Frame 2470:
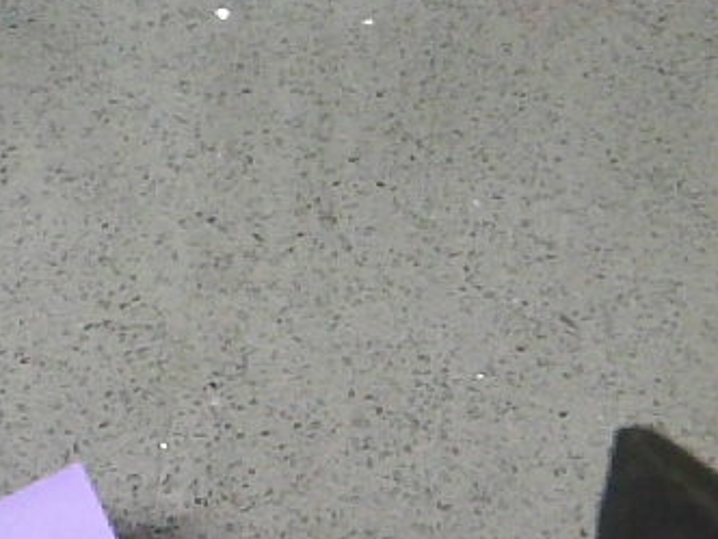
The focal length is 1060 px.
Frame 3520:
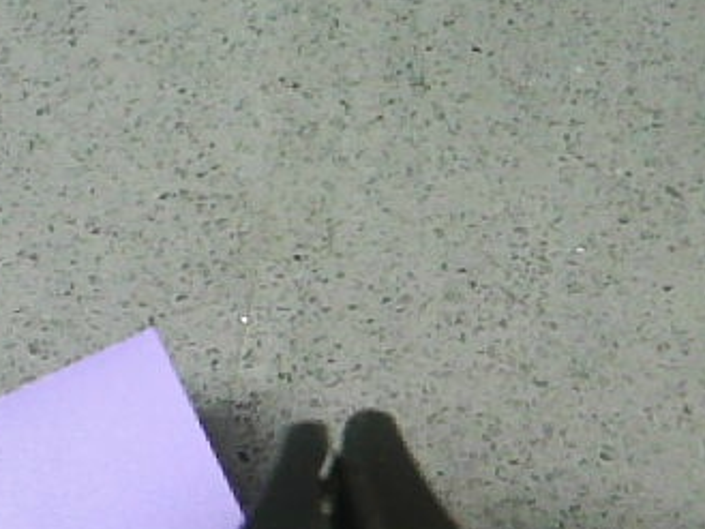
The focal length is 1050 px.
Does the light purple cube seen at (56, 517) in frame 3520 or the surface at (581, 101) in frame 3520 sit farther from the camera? surface at (581, 101) in frame 3520
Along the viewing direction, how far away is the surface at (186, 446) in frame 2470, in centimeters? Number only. 32
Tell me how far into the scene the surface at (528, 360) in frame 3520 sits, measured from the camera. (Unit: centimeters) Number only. 30
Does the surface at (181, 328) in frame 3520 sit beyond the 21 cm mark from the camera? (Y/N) Y
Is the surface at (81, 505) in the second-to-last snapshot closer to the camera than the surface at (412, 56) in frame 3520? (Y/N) Y
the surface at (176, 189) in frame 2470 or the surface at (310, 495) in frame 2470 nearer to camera surface at (310, 495) in frame 2470
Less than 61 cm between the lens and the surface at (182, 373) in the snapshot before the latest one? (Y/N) Y
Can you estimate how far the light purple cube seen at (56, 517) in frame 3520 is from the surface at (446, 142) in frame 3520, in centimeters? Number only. 17
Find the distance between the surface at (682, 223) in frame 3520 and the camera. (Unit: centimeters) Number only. 32
